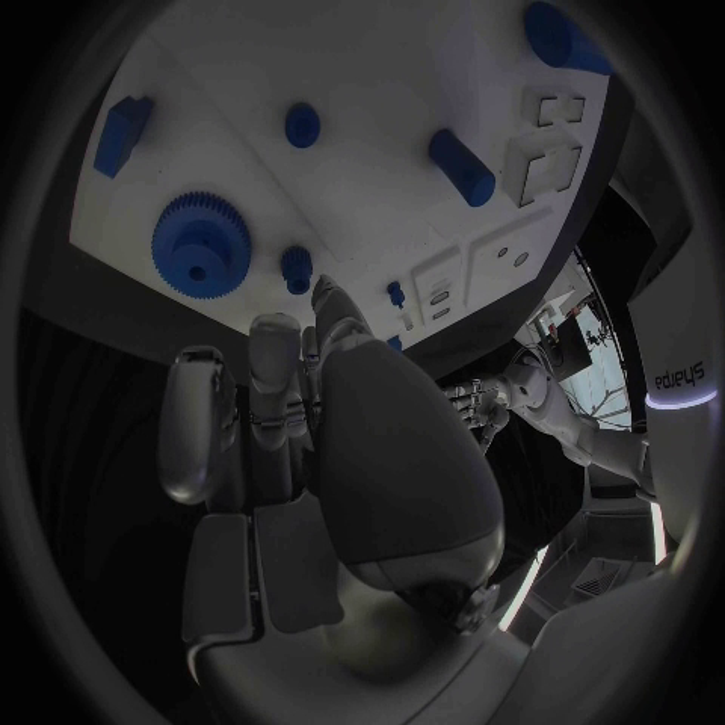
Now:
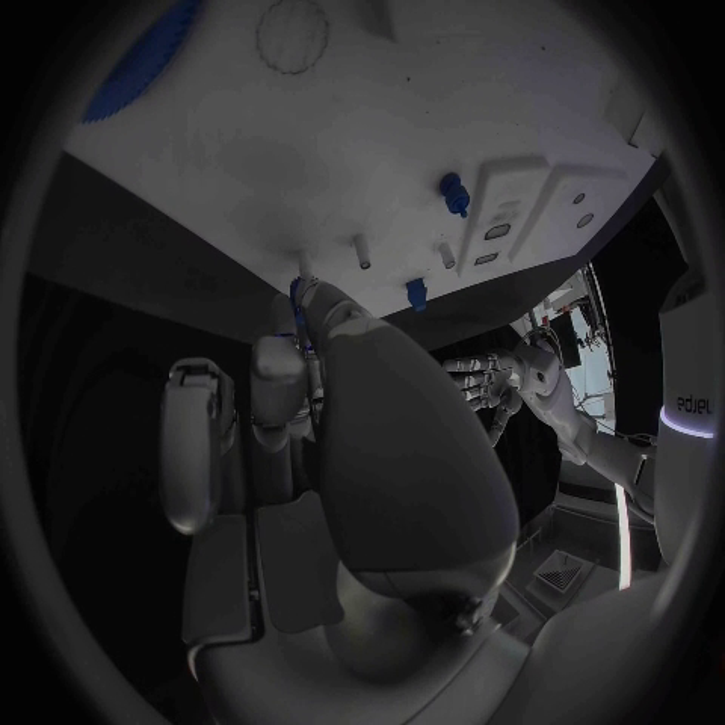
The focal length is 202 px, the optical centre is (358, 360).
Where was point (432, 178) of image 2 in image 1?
[381, 288]
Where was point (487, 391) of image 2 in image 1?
[476, 412]
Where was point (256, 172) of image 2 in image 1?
[284, 310]
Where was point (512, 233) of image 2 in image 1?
[454, 293]
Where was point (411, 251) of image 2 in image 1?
[382, 323]
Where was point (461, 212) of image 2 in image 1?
[399, 304]
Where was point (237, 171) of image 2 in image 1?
[275, 311]
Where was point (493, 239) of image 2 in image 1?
[438, 302]
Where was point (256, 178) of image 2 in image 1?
[284, 312]
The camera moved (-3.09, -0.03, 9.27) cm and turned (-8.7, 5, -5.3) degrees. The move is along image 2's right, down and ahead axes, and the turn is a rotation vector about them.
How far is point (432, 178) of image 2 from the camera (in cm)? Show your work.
Match in image 1: (381, 288)
Lens distortion: too large to triangulate
Estimated depth ≈ 9.6 cm
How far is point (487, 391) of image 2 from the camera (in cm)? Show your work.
Match in image 1: (476, 412)
Lens distortion: too large to triangulate
Estimated depth ≈ 30.7 cm
